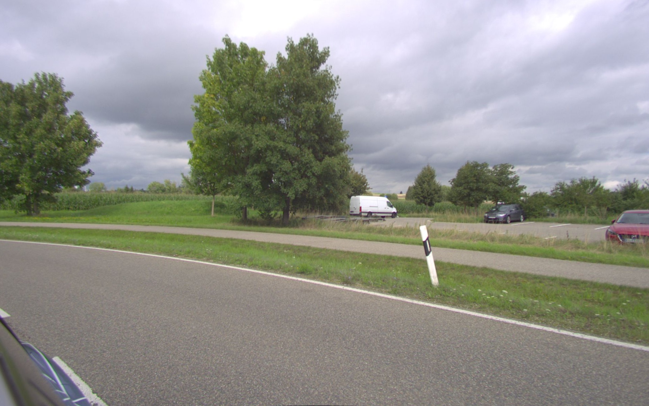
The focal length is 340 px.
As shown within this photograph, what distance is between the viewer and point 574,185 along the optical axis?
43.4 meters

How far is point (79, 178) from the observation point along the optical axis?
26764mm

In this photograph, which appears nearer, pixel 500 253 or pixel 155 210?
pixel 500 253

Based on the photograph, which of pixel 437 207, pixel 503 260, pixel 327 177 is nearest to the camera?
pixel 503 260

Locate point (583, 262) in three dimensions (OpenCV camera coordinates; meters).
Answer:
(6.49, 1.44, 8.30)

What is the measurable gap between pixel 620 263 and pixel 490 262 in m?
3.13

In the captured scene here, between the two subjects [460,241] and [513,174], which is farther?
[513,174]

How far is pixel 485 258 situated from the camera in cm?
896

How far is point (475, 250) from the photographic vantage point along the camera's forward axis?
10.3m

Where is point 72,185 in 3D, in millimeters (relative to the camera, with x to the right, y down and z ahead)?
(-20568, -1355, 28052)

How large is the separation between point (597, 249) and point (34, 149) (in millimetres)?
32440

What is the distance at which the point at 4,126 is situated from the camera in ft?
79.9

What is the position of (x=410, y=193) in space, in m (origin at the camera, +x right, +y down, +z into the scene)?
(12.86, -1.21, 47.77)

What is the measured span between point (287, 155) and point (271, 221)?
4485 millimetres

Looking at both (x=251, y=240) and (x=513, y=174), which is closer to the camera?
(x=251, y=240)

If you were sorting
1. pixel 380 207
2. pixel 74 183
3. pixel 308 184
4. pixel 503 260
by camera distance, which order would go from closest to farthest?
pixel 503 260 → pixel 308 184 → pixel 74 183 → pixel 380 207

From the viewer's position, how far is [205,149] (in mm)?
18647

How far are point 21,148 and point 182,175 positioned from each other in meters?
11.1

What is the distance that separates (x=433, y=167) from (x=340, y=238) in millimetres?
37516

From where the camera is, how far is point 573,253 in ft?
30.1

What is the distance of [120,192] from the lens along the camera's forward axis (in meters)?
46.4

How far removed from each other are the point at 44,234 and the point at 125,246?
28.5 feet

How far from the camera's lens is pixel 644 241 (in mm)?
10932
